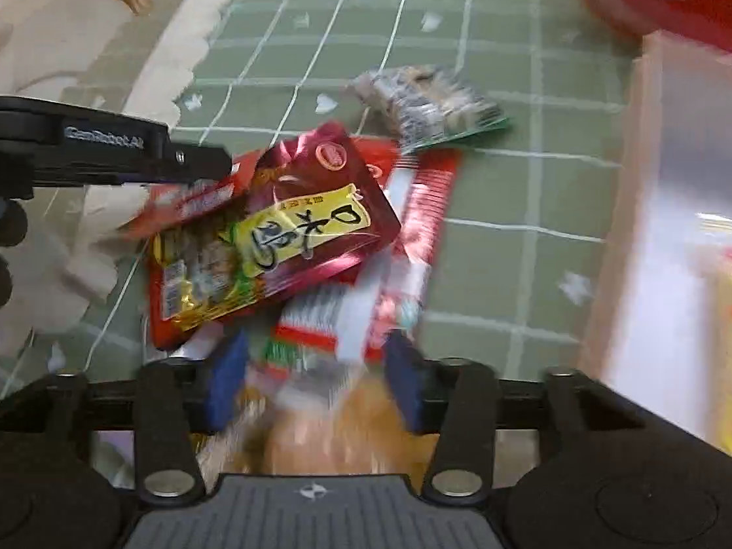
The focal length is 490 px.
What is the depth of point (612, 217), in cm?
20.3
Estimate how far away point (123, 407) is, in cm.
8.2
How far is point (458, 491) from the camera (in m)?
0.054
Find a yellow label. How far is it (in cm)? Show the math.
Location: (294, 226)
Edges: (238, 249), (363, 207)
Size in the image = √((363 − 238)² + (249 − 207)²) = 132 px
Actual size ≈ 5.8 cm
Depth = focal length × actual size ÷ size in the image = 490 × 5.8 ÷ 132 = 21.5 cm
